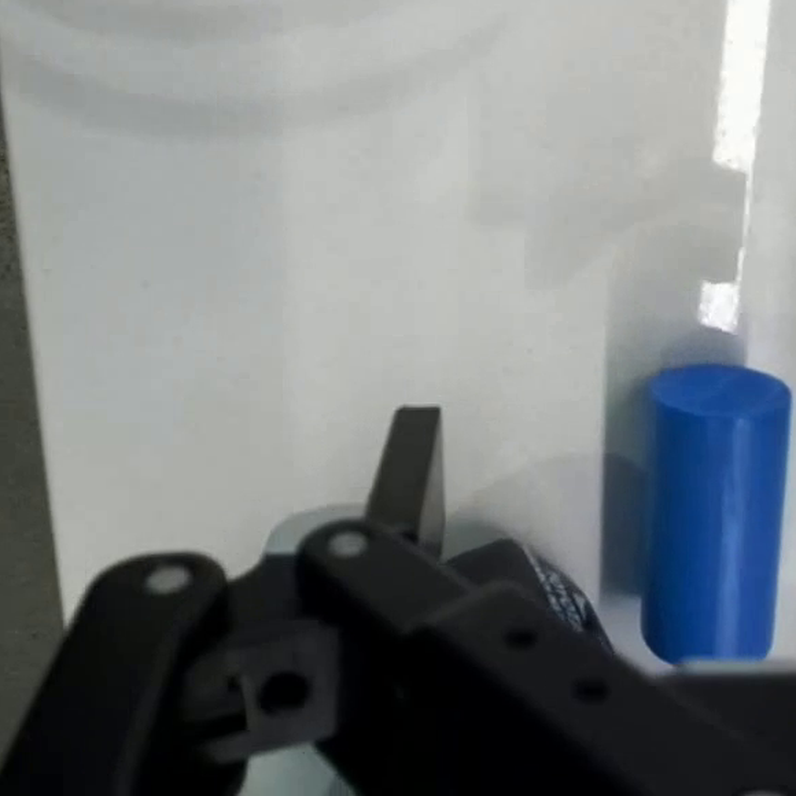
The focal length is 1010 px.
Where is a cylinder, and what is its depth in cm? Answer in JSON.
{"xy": [714, 523], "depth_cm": 22.5}
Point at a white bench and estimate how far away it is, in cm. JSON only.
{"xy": [306, 262], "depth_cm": 21.3}
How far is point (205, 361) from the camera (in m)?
0.216
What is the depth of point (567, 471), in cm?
24.0
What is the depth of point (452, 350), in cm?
22.5
